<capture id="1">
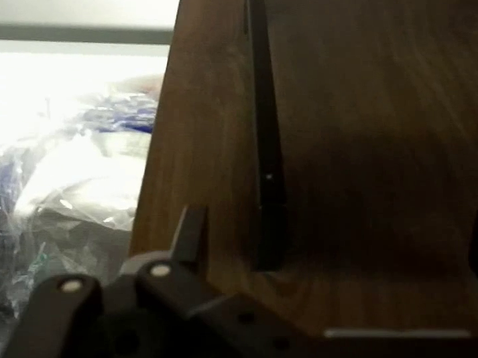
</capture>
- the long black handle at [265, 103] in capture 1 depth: 19.4 cm
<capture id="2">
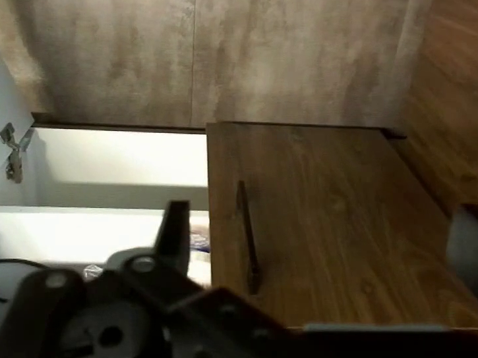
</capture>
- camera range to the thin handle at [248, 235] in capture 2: 64.9 cm
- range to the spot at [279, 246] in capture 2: 68.7 cm
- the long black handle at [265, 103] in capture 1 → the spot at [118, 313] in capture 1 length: 10.9 cm
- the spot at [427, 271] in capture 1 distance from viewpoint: 17.9 cm
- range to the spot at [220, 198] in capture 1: 19.9 cm
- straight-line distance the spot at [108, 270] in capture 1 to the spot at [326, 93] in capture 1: 15.1 cm
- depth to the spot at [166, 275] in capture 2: 11.2 cm
